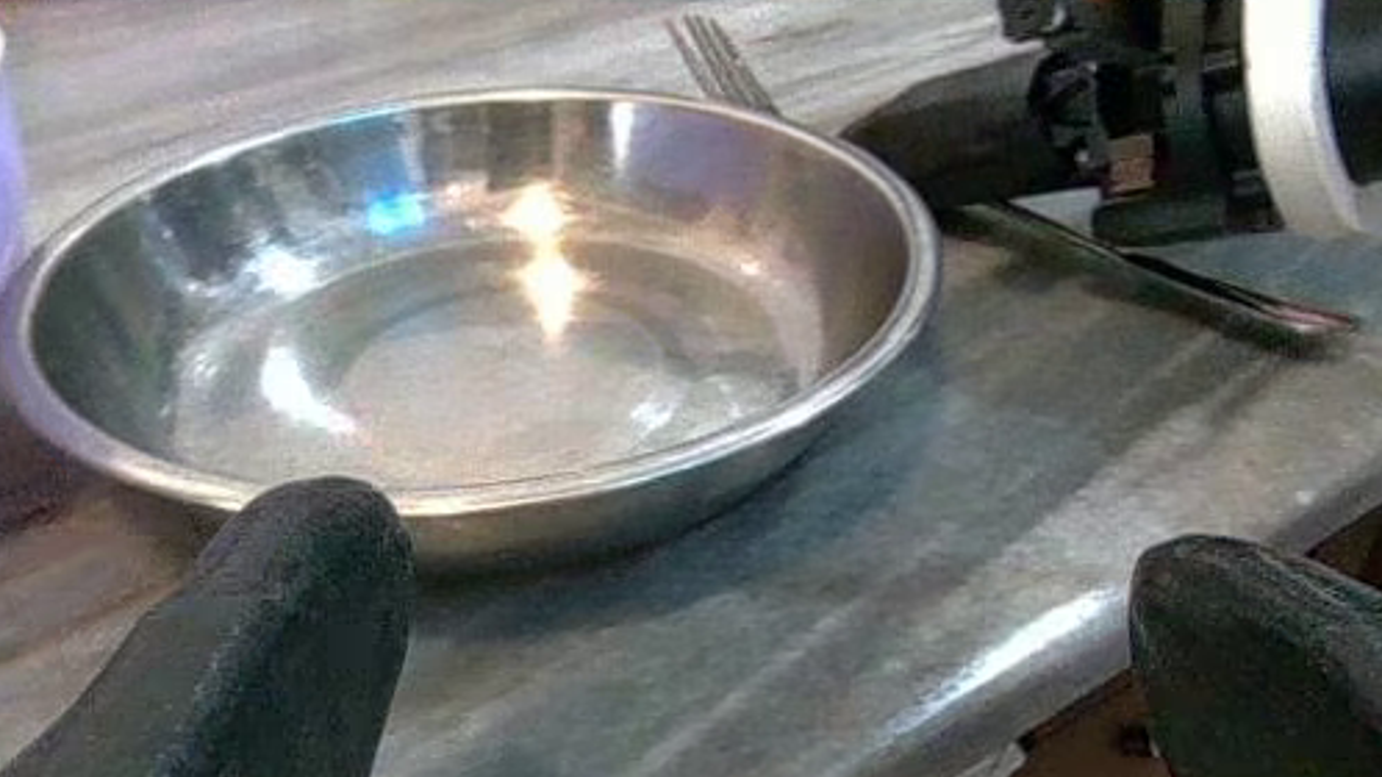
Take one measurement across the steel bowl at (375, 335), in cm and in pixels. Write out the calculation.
Real span ≈ 14.8 cm
Edge pixels: (1, 356), (932, 304)
Span in the image = √((932 - 1)² + (356 - 304)²) = 932 px
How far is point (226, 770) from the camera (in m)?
0.065
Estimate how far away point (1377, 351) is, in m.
0.227
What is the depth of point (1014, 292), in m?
0.248
